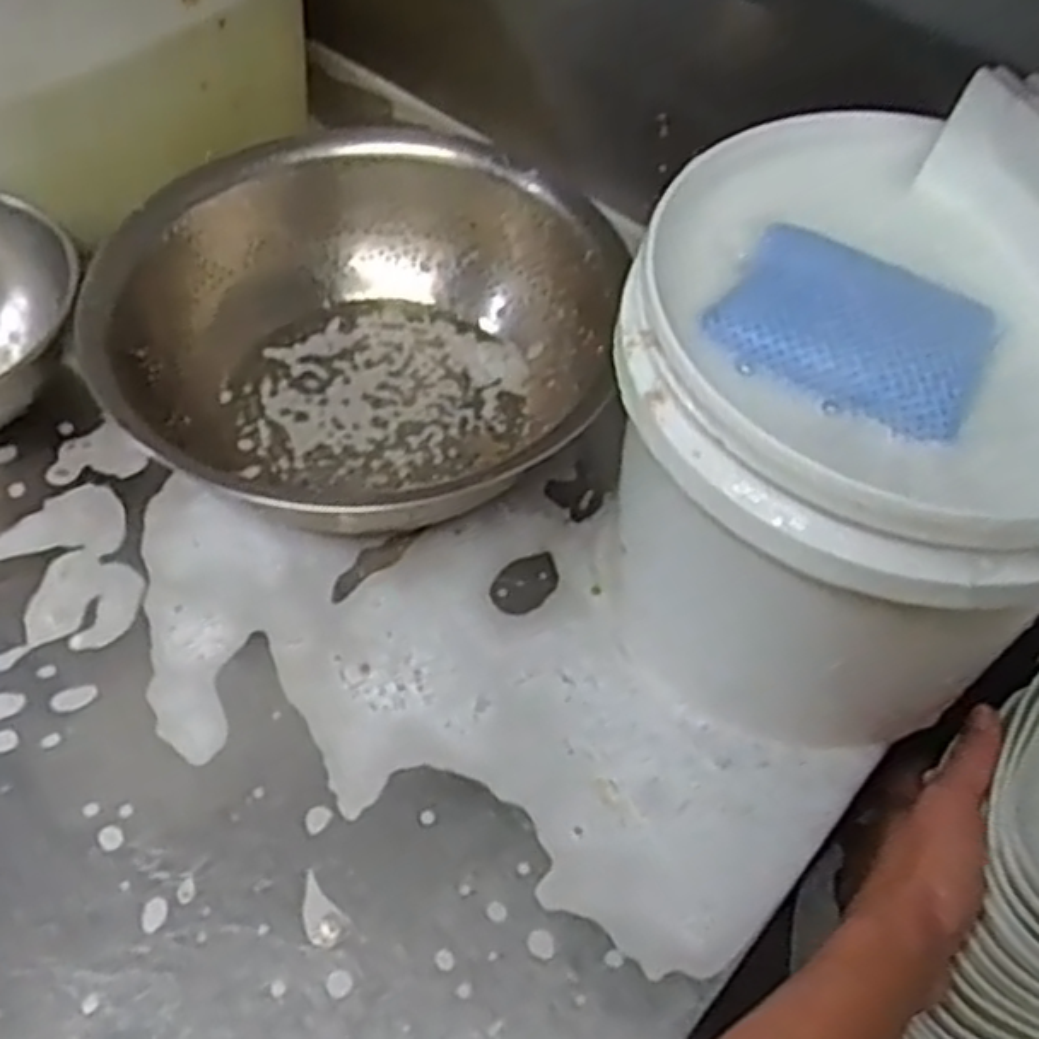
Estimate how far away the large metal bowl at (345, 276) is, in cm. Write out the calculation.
Endpoints: (73, 332), (613, 332)
True size ≈ 29.3 cm
Size in pixels = 613 - 73 = 540 px
Focal length ≈ 1110 px
Depth = focal length · true size / size in pixels = 1110 · 29.3 / 540 = 60.2 cm
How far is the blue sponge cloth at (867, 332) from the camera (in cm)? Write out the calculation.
Endpoints: (732, 285), (976, 392)
True size ≈ 10.2 cm
Size in pixels = √((976 - 732)² + (392 - 285)²) = 266 px
Depth = focal length · true size / size in pixels = 1110 · 10.2 / 266 = 42.6 cm
